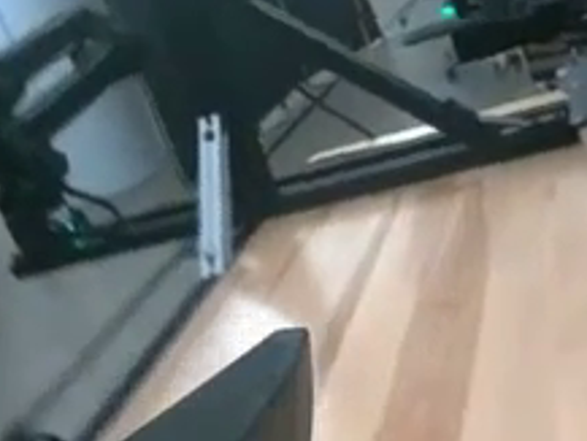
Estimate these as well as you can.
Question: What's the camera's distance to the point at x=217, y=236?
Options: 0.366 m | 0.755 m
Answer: 0.755 m

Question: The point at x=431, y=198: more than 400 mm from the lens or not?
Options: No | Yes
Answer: Yes

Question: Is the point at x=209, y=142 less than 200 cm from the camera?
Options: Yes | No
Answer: Yes

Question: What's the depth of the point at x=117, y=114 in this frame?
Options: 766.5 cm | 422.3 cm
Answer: 422.3 cm

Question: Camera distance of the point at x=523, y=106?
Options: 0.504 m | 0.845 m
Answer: 0.845 m

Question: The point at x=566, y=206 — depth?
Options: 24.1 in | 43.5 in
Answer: 24.1 in

